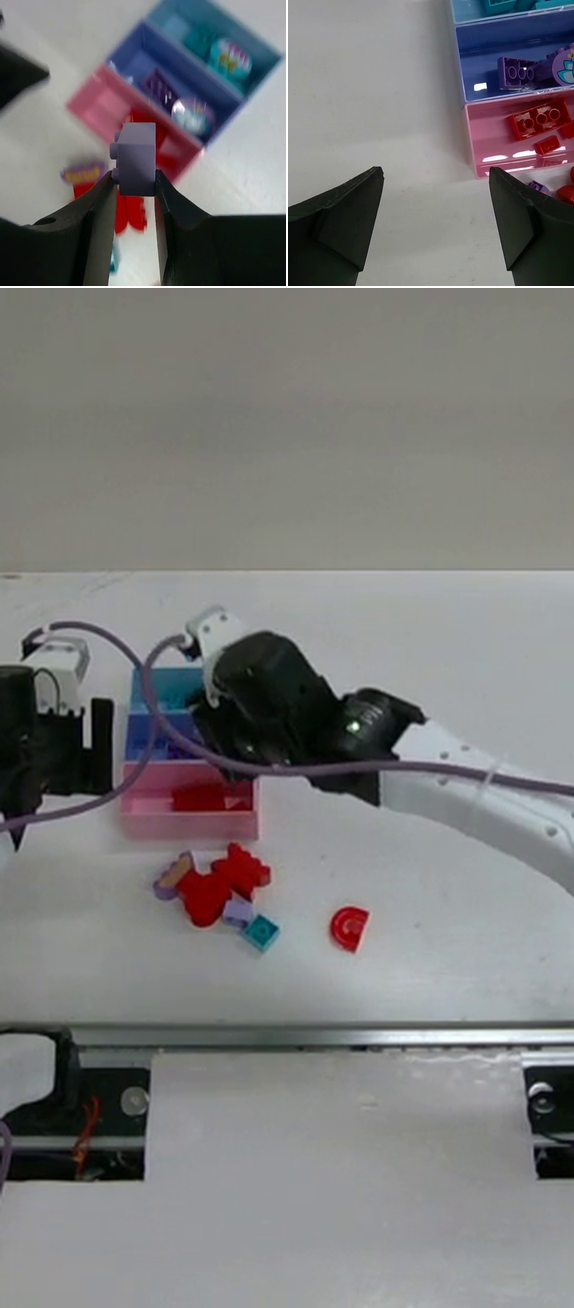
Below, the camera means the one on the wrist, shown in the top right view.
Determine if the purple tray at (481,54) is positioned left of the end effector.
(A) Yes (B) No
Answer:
(B) No
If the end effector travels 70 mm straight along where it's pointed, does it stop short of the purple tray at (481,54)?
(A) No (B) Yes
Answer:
(B) Yes
